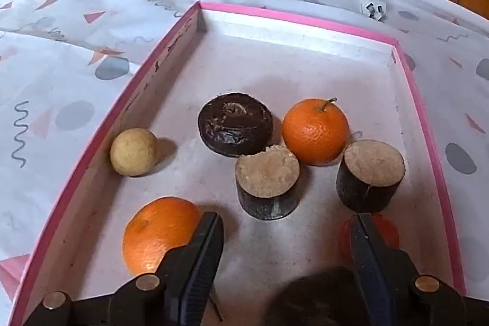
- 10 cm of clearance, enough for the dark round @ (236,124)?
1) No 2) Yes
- 2
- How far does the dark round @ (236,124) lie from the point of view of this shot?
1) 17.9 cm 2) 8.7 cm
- 1
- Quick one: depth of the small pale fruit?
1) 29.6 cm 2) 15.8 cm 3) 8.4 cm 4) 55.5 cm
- 2
